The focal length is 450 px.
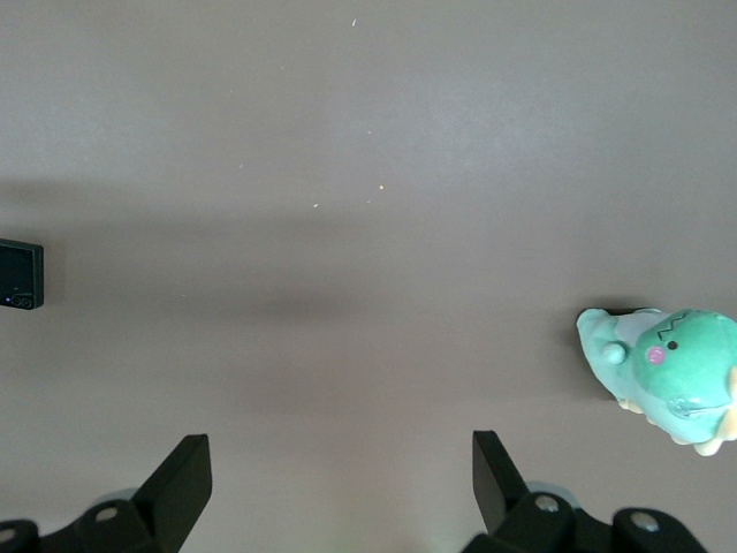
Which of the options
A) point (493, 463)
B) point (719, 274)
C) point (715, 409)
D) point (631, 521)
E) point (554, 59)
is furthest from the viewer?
point (719, 274)

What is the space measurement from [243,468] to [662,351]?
0.535 m

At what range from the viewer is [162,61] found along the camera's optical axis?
1.655ft

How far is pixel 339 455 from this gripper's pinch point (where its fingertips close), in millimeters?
486

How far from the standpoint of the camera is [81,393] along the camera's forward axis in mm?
607

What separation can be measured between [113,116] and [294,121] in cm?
21.5

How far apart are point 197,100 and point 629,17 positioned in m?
0.487

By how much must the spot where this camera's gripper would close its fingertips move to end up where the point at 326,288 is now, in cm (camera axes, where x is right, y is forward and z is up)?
(-4.5, 39.5, 4.7)

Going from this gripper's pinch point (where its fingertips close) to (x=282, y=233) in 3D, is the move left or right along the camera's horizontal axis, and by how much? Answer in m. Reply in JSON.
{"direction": "left", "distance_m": 0.097}

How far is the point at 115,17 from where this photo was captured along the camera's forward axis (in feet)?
1.627

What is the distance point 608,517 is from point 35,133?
0.898 m

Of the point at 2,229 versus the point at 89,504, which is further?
the point at 89,504

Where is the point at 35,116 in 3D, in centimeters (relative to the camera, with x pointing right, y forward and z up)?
(-39.9, 52.4, 19.2)

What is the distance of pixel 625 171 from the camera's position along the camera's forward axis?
51.2cm

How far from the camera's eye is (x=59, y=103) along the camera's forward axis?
1.703 ft

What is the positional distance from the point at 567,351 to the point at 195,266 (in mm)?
483

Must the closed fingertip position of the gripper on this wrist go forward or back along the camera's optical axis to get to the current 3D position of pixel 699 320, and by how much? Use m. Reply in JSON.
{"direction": "forward", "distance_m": 0.233}

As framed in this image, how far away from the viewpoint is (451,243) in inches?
21.26

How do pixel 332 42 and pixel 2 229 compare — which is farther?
pixel 2 229

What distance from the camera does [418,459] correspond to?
609 millimetres

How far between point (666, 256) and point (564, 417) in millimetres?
239

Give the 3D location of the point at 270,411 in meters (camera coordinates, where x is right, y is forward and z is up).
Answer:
(-0.137, 0.601, -0.180)

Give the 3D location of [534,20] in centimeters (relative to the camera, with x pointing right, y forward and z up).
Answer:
(17.8, 48.0, 28.1)

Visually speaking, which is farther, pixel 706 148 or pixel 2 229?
pixel 2 229

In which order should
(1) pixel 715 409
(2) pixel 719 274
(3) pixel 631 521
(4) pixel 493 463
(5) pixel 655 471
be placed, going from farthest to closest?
1. (5) pixel 655 471
2. (2) pixel 719 274
3. (1) pixel 715 409
4. (4) pixel 493 463
5. (3) pixel 631 521

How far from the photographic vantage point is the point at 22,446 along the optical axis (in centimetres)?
63.0

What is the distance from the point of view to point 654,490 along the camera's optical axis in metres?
0.606
